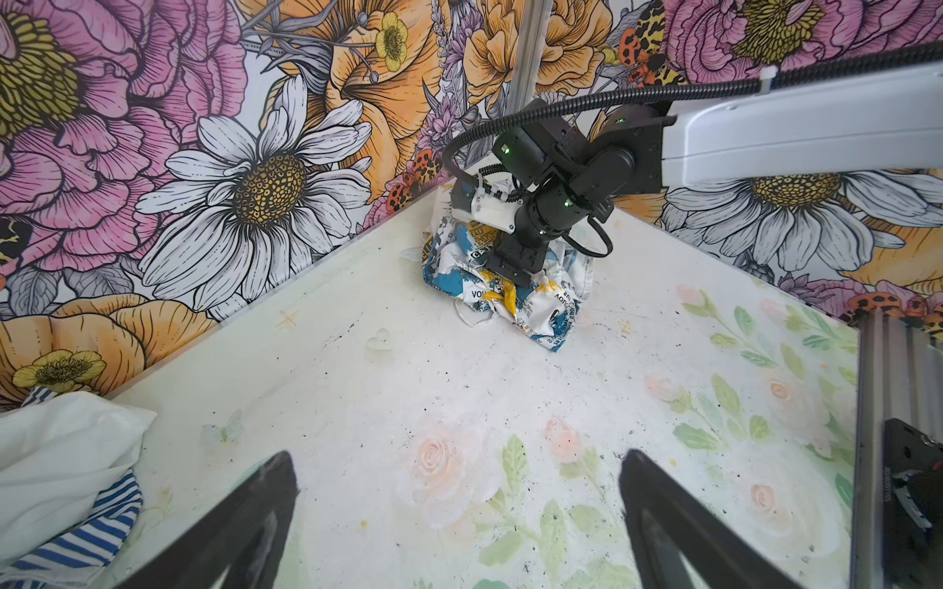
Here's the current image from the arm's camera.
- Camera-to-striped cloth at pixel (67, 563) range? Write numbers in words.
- two hundred seventy-six millimetres
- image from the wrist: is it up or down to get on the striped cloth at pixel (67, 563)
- down
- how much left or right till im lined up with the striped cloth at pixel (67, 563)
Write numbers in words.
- three hundred twenty-five millimetres left
